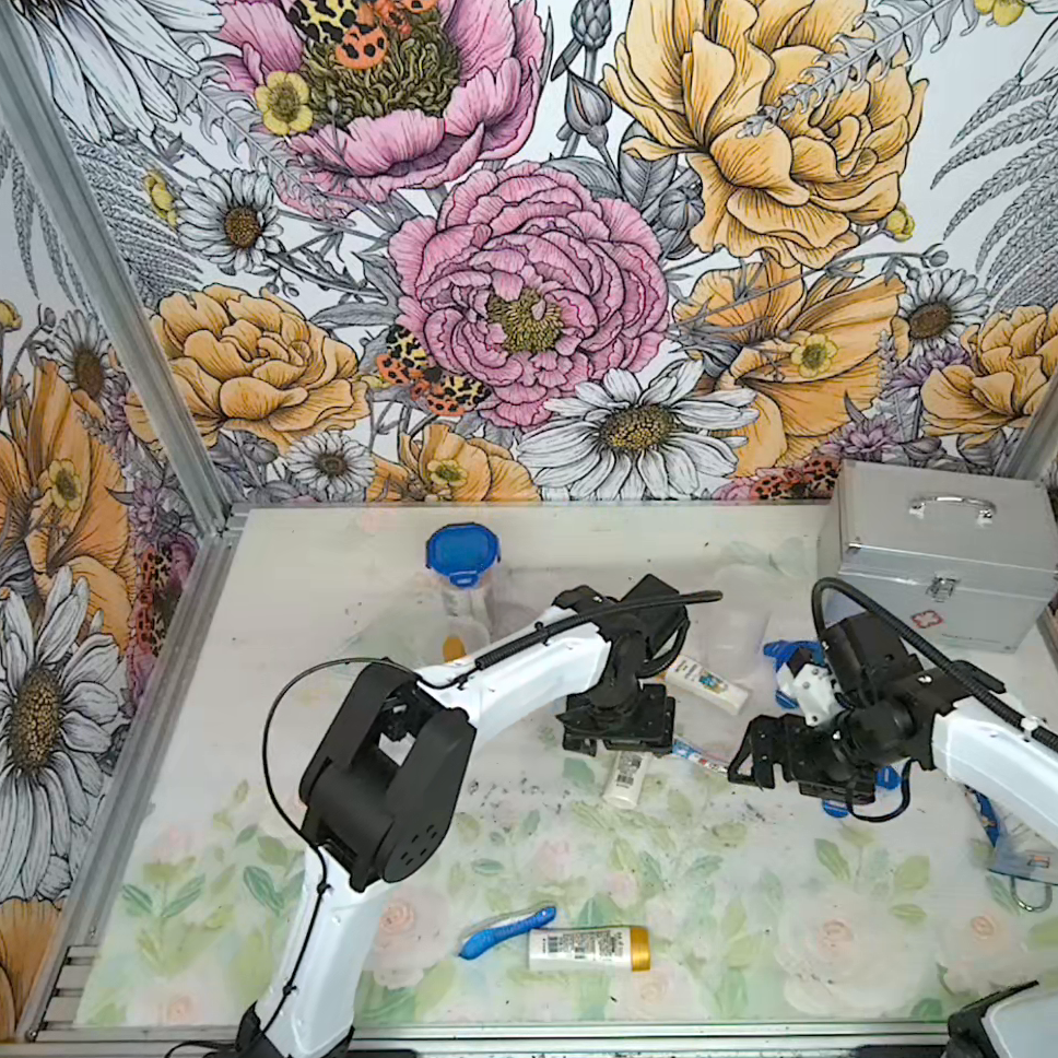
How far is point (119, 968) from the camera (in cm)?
82.6
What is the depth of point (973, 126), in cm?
87.3
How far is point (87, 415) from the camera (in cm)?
95.8
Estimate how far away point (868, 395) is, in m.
1.130
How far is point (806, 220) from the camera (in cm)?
94.8
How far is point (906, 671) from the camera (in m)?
0.704
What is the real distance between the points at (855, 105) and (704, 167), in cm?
16.1
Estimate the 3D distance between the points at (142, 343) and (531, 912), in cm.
82.3
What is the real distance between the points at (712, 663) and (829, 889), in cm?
29.2
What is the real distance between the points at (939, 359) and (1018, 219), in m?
0.188
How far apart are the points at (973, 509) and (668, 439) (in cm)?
41.1
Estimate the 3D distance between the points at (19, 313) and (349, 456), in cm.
44.5
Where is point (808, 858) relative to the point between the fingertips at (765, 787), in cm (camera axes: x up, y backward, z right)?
-8.7, -4.2, 5.6
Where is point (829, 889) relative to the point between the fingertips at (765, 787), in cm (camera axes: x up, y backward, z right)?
-11.1, -1.6, 7.1
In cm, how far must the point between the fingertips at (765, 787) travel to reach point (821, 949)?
16.7
